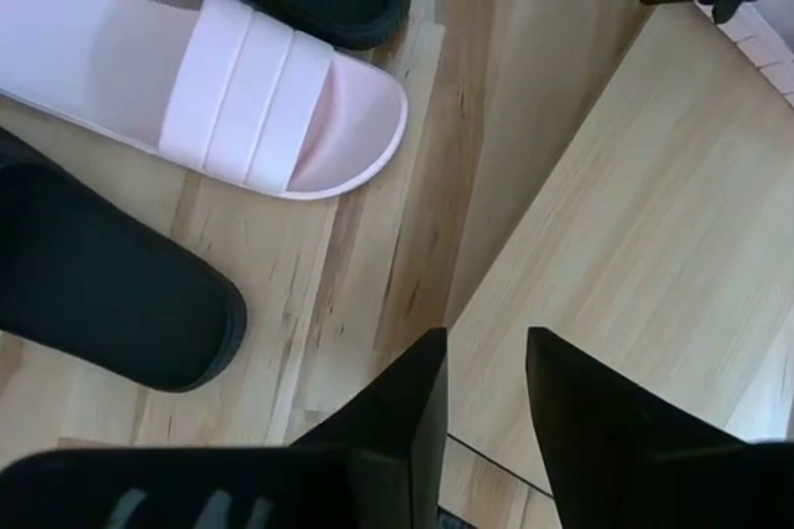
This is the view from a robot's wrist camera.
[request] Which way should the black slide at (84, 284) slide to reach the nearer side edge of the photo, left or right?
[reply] left
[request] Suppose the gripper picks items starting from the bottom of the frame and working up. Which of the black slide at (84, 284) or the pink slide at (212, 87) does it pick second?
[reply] the pink slide
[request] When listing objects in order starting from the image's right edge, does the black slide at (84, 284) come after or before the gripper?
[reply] after
